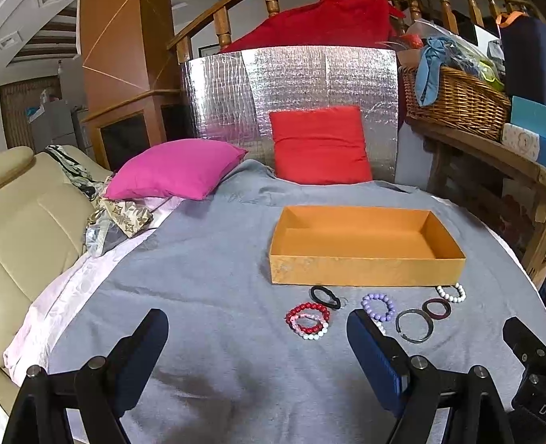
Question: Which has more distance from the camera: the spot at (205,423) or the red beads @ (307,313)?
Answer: That would be the red beads @ (307,313).

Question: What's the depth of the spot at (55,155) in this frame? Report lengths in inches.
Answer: About 28.0 in.

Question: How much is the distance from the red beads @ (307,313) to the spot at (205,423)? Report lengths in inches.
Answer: Best guess: 8.8 in.

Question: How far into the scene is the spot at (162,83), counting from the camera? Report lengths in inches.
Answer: I'd estimate 35.9 in.

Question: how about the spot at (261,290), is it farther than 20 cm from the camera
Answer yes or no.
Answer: Yes

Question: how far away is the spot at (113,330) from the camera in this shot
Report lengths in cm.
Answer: The spot at (113,330) sits about 33.9 cm away.

